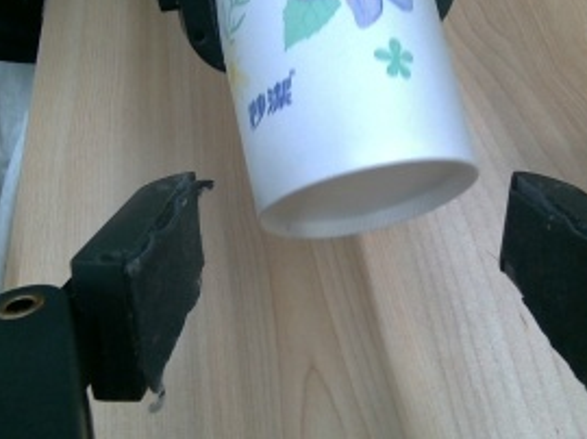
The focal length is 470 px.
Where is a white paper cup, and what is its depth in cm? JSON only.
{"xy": [344, 85], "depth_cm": 10.0}
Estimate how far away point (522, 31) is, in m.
0.246
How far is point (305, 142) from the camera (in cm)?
10.1
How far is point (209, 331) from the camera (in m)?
0.188
